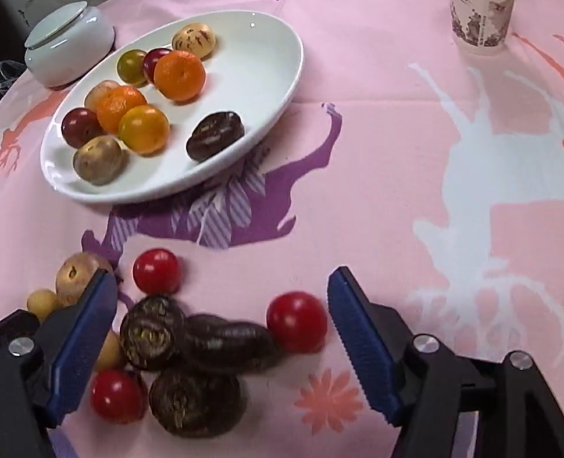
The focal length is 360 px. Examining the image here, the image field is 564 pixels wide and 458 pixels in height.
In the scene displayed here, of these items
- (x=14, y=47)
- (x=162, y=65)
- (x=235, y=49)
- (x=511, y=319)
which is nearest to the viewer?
(x=511, y=319)

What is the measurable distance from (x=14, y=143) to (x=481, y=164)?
0.496 metres

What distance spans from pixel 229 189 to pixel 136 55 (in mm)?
197

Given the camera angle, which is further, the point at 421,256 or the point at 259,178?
the point at 259,178

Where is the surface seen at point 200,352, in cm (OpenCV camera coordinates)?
(-3.6, 5.8, 15.6)

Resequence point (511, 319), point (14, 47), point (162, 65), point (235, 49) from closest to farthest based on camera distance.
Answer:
point (511, 319) < point (162, 65) < point (235, 49) < point (14, 47)

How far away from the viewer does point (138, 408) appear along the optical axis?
0.163 m

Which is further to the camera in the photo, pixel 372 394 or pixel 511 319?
pixel 511 319

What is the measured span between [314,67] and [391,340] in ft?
0.868

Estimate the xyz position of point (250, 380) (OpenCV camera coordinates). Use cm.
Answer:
(-1.4, 8.0, 17.5)

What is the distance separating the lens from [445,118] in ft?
0.753

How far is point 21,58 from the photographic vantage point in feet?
3.544

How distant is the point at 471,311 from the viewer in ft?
0.539

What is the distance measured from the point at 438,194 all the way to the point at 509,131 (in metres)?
0.079

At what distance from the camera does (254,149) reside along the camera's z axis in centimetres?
25.7

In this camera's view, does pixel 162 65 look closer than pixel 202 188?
No

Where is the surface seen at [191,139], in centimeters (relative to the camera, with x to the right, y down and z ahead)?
(-6.2, -6.2, 23.7)

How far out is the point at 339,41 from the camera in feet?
0.982

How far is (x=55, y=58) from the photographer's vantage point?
0.358 meters

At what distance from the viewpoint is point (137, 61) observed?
31.0 cm

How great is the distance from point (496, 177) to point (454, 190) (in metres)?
0.032

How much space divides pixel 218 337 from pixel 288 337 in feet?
0.111

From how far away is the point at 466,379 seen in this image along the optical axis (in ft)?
0.250
